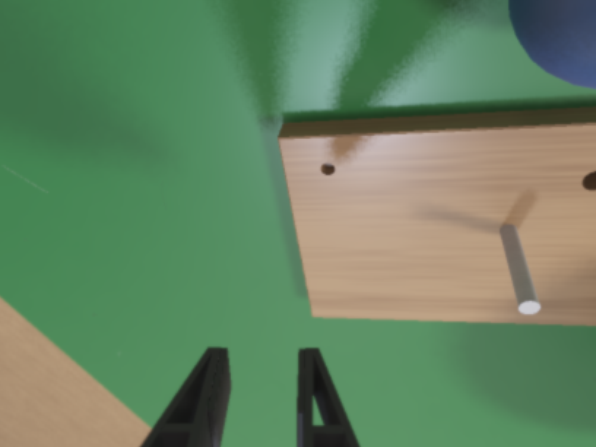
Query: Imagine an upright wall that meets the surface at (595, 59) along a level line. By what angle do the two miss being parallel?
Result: 54°
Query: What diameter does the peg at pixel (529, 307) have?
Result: 0.5 centimetres
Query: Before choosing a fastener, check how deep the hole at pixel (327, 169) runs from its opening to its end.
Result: 0.3 centimetres
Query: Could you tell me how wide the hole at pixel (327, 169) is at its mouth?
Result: 0.4 centimetres
